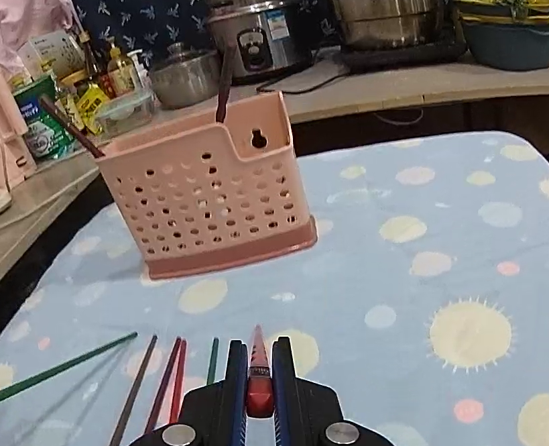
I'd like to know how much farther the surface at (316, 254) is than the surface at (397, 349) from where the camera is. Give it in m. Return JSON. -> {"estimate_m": 0.124}
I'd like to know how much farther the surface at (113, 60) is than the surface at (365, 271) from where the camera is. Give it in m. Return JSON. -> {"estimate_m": 0.748}
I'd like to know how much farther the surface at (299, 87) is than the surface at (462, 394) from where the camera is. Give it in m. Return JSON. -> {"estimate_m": 0.646}
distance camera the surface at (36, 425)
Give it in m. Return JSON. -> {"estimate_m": 0.290}
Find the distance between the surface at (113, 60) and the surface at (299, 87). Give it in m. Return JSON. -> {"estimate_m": 0.610}
